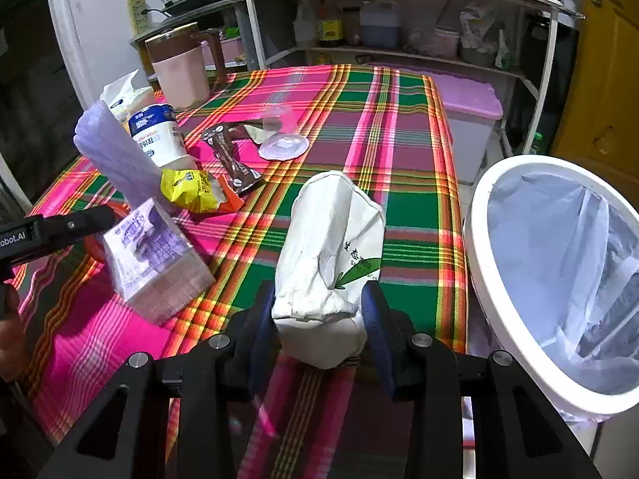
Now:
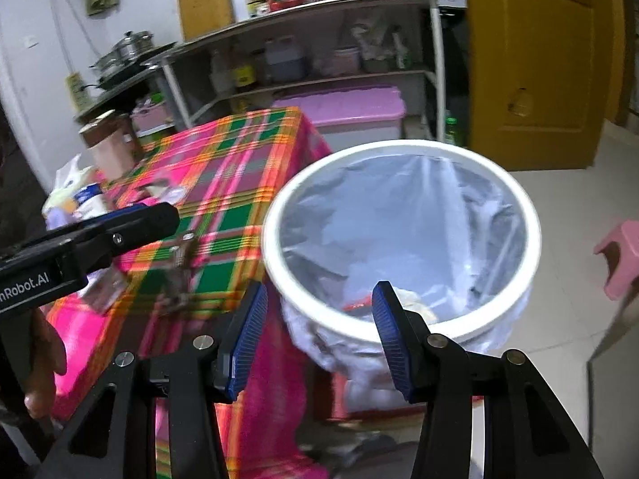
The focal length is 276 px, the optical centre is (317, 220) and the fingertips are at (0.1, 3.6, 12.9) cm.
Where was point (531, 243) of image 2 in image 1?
out of view
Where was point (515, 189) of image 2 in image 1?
out of view
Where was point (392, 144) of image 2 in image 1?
[563, 165]
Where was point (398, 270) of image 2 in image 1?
[525, 300]
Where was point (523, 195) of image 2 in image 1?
out of view
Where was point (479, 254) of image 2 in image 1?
[603, 305]
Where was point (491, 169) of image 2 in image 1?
out of view
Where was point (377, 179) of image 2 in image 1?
[543, 198]
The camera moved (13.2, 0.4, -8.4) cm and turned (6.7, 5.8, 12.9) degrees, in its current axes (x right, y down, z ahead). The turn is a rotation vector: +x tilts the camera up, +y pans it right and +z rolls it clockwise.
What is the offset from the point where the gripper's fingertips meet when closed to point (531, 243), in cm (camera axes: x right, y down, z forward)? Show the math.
In image 1: out of view, so can't triangulate
Depth by eye ≈ 16.4 cm
Right of the camera ≈ 16.5 cm
Down from the camera ≈ 1.7 cm
Offset = (right, down, depth) - fingertips = (16.5, 1.7, 16.4) - (0.1, 3.6, 12.9) = (16.4, -1.9, 3.5) cm
If I closed now, would that point be between the fingertips? no
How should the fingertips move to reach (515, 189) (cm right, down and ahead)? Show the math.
In image 1: out of view, so can't triangulate
Depth by eye ≈ 21.0 cm
Right of the camera ≈ 18.7 cm
Down from the camera ≈ -2.9 cm
Offset = (right, down, depth) - fingertips = (18.7, -2.9, 21.0) - (0.1, 3.6, 12.9) = (18.6, -6.5, 8.1) cm
If I closed now, would that point be between the fingertips? no
